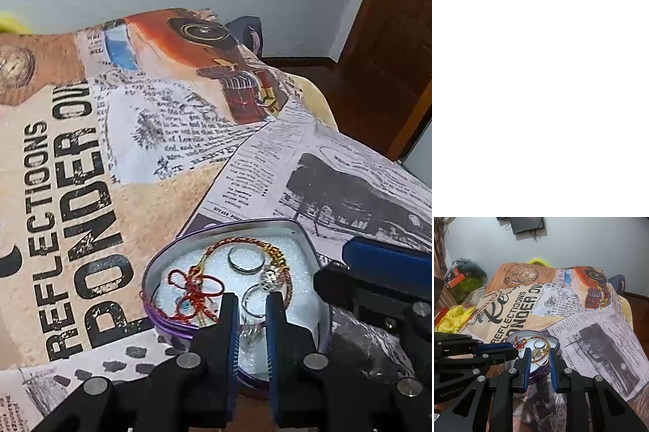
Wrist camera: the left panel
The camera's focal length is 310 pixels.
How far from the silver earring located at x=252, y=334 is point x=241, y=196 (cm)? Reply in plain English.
It comes to 11.8 centimetres.
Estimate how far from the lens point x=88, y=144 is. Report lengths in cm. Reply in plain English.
Somewhere near 24.5 centimetres.
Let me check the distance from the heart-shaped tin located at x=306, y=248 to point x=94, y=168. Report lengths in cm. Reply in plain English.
approx 17.5 centimetres
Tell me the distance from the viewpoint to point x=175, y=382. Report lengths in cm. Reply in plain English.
Maybe 7.0 centimetres.
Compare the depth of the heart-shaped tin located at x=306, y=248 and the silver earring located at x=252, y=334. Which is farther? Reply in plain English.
It's the heart-shaped tin.
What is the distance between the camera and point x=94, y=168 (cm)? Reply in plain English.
Its depth is about 23.4 centimetres.
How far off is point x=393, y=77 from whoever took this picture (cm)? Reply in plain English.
Somewhere near 151.0 centimetres.
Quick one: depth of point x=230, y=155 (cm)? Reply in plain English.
I'd say 26.3 centimetres.
